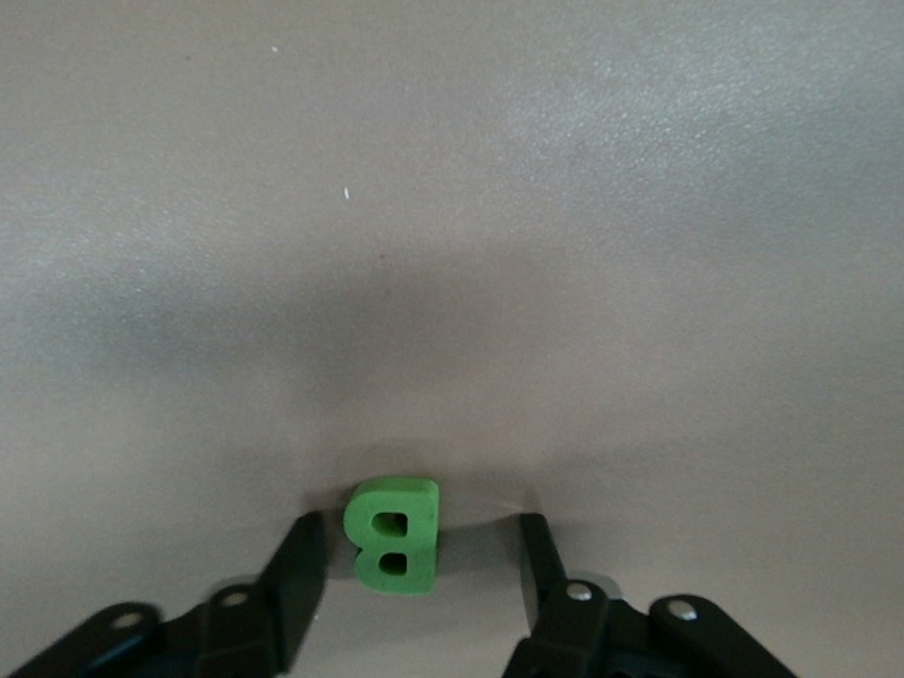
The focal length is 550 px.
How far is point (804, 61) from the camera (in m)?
0.13
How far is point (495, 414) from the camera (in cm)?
14.6
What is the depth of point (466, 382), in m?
0.14
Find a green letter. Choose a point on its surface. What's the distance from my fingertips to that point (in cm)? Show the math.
Where the fingertips would meet: at (419, 540), depth ≈ 16.4 cm
Green letter: at (390, 519), depth ≈ 14.9 cm
Forward = object depth - fingertip depth = 14.9 - 16.4 = -1.5 cm
Right of the fingertips ≈ -0.7 cm
Down from the fingertips ≈ -1.1 cm
Distance = √(forward² + right² + down²) = √((-1.5)² + (-0.7)² + (-1.1)²) = 2.0 cm
